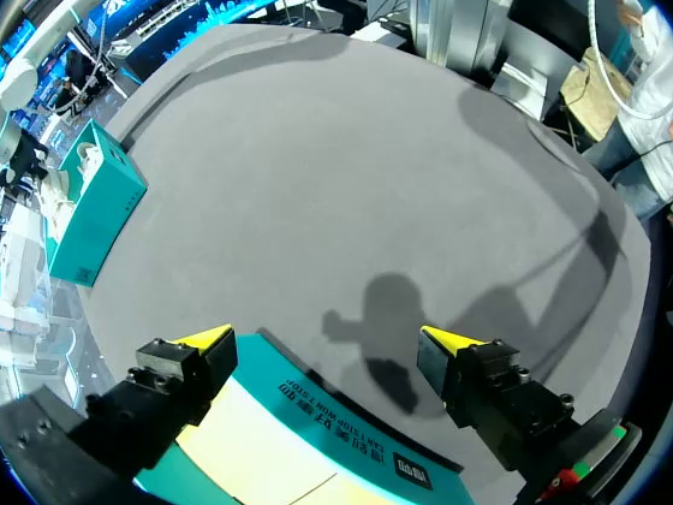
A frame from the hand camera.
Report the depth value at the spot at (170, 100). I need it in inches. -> approximately 20.5 inches
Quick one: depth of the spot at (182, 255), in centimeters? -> approximately 37.8 centimeters
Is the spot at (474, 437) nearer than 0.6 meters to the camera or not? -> yes
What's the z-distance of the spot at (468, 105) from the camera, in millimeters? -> approximately 373 millimeters
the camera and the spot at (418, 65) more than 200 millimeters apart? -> yes
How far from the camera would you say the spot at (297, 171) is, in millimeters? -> approximately 383 millimeters
